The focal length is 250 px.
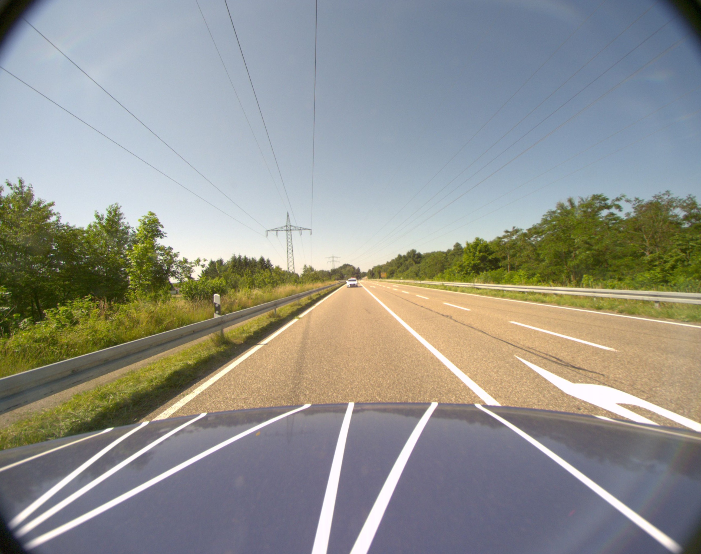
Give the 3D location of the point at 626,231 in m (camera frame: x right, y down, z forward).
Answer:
(19.74, -3.45, 17.70)

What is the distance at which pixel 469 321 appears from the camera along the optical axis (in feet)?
28.0

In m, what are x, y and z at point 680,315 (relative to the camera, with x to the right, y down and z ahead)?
(9.61, 1.04, 7.20)

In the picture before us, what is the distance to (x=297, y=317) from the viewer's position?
35.3ft

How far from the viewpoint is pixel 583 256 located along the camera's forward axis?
17.8 m

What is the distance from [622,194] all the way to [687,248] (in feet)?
28.1

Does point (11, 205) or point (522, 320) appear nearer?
point (522, 320)

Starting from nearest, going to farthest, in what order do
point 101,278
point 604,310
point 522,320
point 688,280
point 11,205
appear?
1. point 522,320
2. point 604,310
3. point 688,280
4. point 11,205
5. point 101,278

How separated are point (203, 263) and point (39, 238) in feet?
25.8

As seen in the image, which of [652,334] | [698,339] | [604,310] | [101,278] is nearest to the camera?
[698,339]

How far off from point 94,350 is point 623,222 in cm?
2859

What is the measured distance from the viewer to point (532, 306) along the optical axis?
1151 centimetres

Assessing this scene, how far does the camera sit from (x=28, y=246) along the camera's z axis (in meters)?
12.2

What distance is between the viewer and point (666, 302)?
7.62m

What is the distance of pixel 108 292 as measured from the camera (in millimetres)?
17197

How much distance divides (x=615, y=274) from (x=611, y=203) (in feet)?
26.6

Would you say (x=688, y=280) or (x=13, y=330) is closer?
(x=13, y=330)

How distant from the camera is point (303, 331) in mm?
7948

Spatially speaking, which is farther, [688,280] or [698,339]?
[688,280]

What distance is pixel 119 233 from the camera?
1628 centimetres

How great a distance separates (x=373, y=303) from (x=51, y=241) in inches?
768

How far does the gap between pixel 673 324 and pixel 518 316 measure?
12.0 ft

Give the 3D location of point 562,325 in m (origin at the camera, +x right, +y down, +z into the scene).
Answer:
(6.42, 1.38, 7.50)
